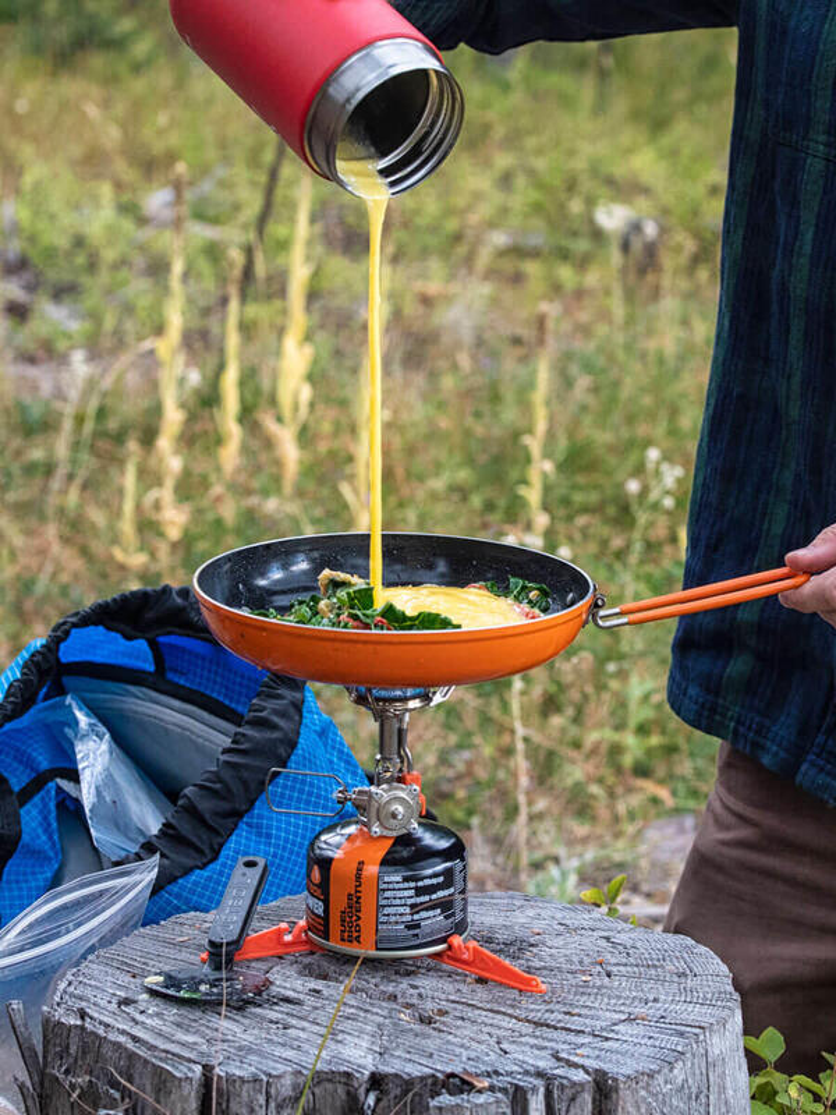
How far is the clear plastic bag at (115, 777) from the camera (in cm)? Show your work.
Opposite edges: (66, 698), (166, 816)
Physical size ≈ 10.7 cm
Size in the image = √((166 - 66)² + (816 - 698)²) = 155 px
Focal length ≈ 2590 px
Distance from the camera = focal length × physical size / size in the image = 2590 × 10.7 / 155 = 178.8 cm
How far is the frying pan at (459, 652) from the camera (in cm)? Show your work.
Opposite edges: (192, 587), (799, 587)
Physical size ≈ 34.0 cm
Size in the image = 799 - 192 = 607 px
Distance from the camera = focal length × physical size / size in the image = 2590 × 34.0 / 607 = 145.1 cm
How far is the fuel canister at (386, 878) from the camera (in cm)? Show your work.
Opposite edges: (305, 886), (468, 886)
Physical size ≈ 9.2 cm
Size in the image = 468 - 305 = 163 px
Distance from the camera = focal length × physical size / size in the image = 2590 × 9.2 / 163 = 146.2 cm
